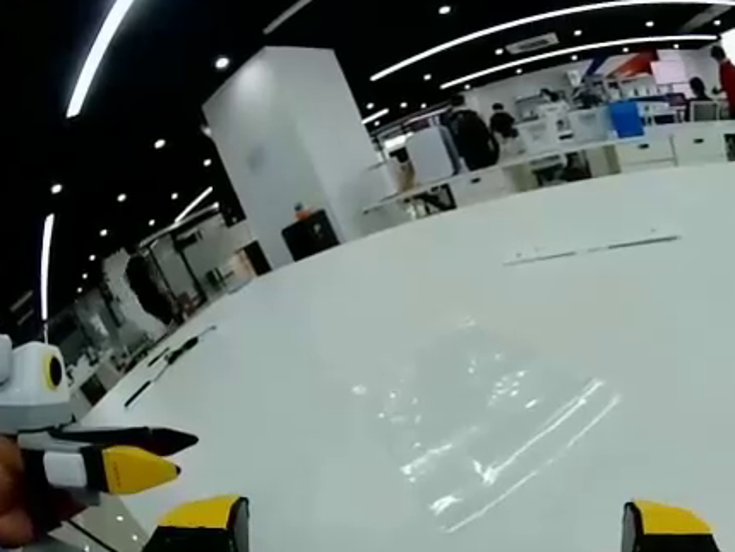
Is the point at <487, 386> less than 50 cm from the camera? yes
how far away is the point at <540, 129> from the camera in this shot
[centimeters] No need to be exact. 208 cm or so.
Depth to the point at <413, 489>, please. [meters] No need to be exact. About 0.23 m from the camera.
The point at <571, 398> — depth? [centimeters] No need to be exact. About 24 cm from the camera.
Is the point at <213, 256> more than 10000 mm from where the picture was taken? no
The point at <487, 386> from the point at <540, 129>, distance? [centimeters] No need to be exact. Straight line: 232 cm.
